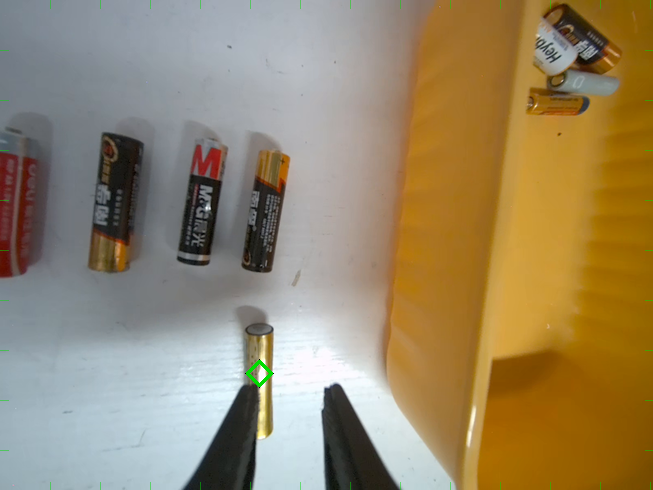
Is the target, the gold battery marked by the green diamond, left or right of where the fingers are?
Left
